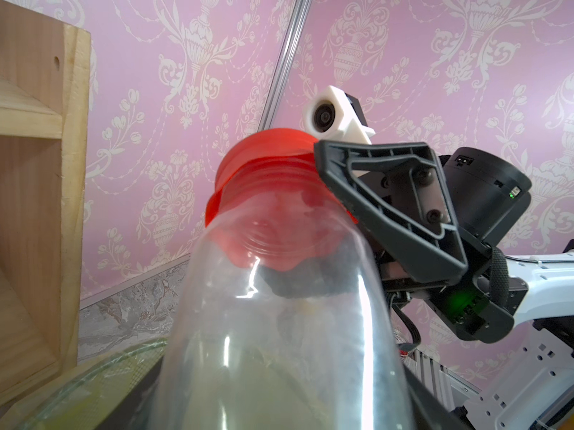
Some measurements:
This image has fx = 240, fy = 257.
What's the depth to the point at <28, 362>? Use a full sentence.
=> Measured from the camera, the point at <28, 362> is 21.2 cm away.
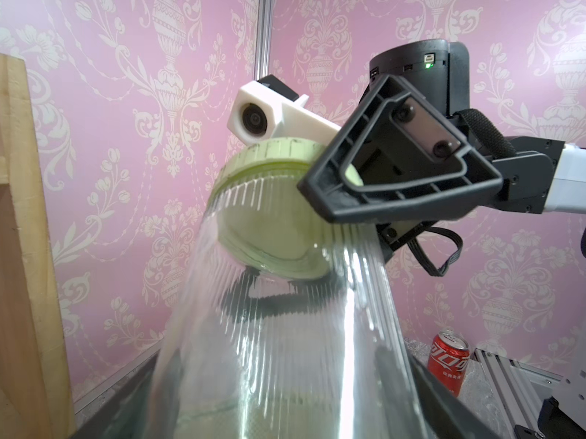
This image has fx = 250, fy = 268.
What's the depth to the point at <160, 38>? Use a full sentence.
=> Measured from the camera, the point at <160, 38> is 47.8 cm away.
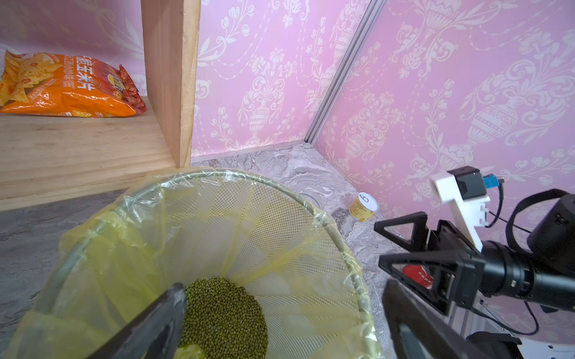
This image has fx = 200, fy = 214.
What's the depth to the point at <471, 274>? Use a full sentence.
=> Measured from the camera, the point at <471, 274> is 21.4 cm away.
